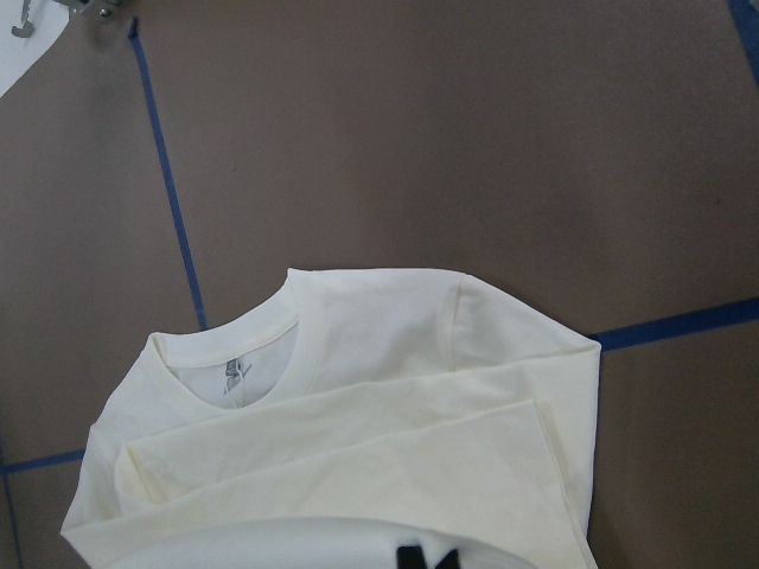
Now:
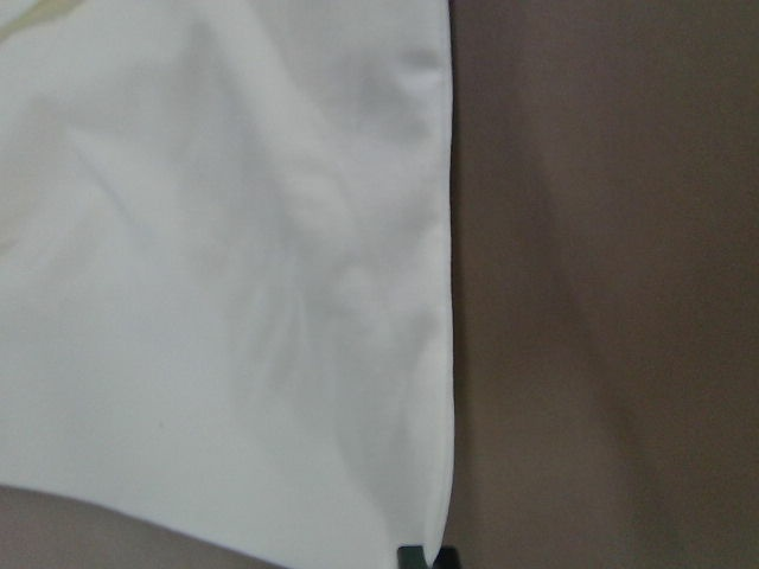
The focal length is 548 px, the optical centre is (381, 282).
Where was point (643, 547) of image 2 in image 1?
out of view
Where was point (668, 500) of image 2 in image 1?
out of view
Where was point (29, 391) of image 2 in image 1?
out of view
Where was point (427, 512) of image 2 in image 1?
out of view
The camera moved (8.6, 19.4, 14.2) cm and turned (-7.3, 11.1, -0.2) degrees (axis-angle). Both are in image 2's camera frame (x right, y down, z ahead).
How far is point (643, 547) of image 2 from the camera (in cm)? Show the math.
In image 1: out of view, so can't triangulate
Depth by eye: about 16.5 cm
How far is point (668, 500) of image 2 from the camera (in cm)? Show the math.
In image 1: out of view, so can't triangulate
Depth by eye: about 16.1 cm
